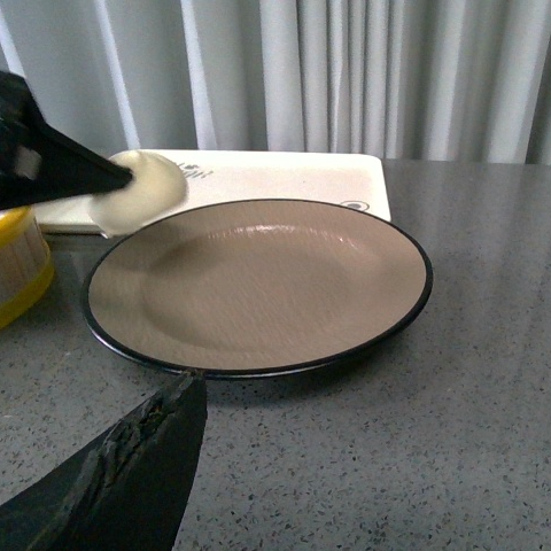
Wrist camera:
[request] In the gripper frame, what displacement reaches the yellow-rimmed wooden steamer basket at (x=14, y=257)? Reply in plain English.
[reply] Move 24.5 centimetres left, 7.8 centimetres down and 21.2 centimetres forward.
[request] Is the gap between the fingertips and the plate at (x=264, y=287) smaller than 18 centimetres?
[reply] No.
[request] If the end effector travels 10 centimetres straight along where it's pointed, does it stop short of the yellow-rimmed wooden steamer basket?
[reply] Yes.
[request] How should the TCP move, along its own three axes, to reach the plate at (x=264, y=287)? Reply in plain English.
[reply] The hand-frame displacement from the fingertips to the plate at (x=264, y=287) is 6.7 centimetres left, 10.0 centimetres down and 20.7 centimetres forward.
